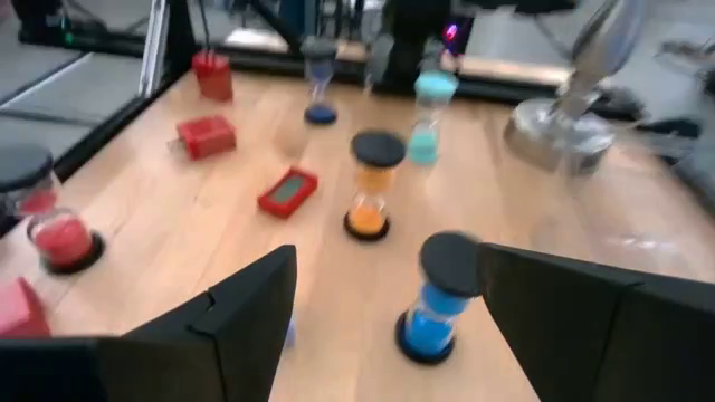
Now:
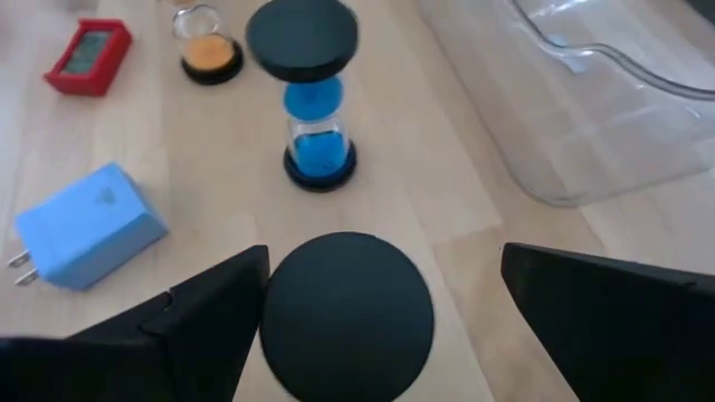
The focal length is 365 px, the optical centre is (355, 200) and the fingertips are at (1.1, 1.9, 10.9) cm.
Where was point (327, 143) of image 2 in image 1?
[437, 329]
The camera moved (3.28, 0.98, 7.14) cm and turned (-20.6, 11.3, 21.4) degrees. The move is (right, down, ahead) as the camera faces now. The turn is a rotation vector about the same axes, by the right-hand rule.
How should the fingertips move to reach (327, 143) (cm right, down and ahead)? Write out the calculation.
In image 1: (437, 329)
Lens distortion: small
Without the rotation = (437, 329) rotated by (20.6, -11.3, -21.4) degrees = (377, 171)
Shift in x = 377 - 327 = 50 px
Pixels from centre = 377 - 355 = 22 px
Depth = (focal length * move right - pixels from centre * move ahead) / shift = (365 * 3.28 - 22 * 7.14) / 50 = (1197.2 - 157.08) / 50 = 1040.12 / 50 = 20.8 cm
Right of the camera = (x - centre x) * depth / focal length = (327 - 355) * 20.8 / 365 = -1.6 cm
Down from the camera = (y - centre y) * depth / focal length = (143 - 200) * 20.8 / 365 = -3.2 cm
Offset = (right, down, depth) - fingertips = (-1.6, -3.2, 20.8) - (1.1, 1.9, 10.9) = (-2.7, -5.1, 9.9) cm
Would the fingertips close on that exact spot? no
